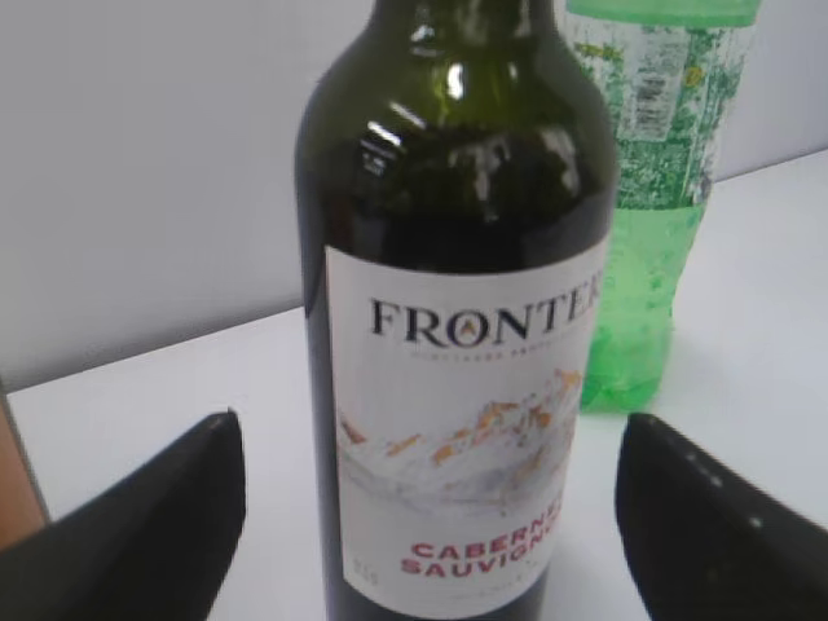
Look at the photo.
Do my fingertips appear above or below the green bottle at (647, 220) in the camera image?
below

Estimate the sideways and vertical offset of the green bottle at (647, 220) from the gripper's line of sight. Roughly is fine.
75 mm to the right, then 19 mm up

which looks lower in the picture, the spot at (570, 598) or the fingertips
the spot at (570, 598)

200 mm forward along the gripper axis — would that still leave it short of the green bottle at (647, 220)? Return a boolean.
false

